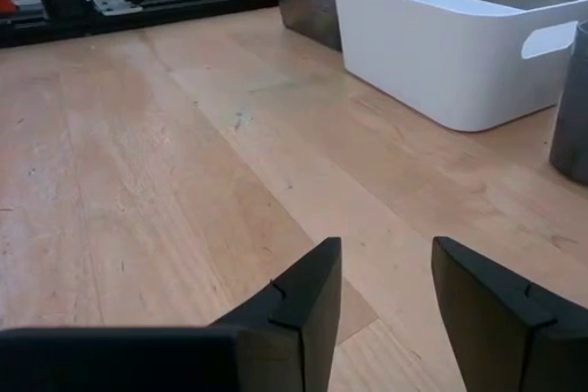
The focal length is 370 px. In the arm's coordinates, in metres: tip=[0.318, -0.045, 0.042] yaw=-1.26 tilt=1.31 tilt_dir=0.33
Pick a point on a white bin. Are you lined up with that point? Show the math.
White bin: at (448, 48)
Going straight down, the gripper lands at: (387, 348)
Offset right in the picture ≈ 0.054 m
Offset up in the picture ≈ 0.175 m
Picture right, in the arm's axes = (cos(yaw), sin(yaw)) = (cos(-1.26), sin(-1.26)) = (0.306, -0.952)
Picture up, in the arm's axes = (-sin(yaw), cos(yaw)) = (0.952, 0.306)
Move = offset right × picture right + offset up × picture up = 0.054 × (0.306, -0.952) + 0.175 × (0.952, 0.306) = (0.183, 0.002) m
New position = tip + move = (0.318, -0.045) + (0.183, 0.002) = (0.501, -0.043) m
Length of the move = √(0.183² + 0.002²) = 0.183 m
Lined up (within 0.02 m)? 0.183 ≥ 0.02, so no
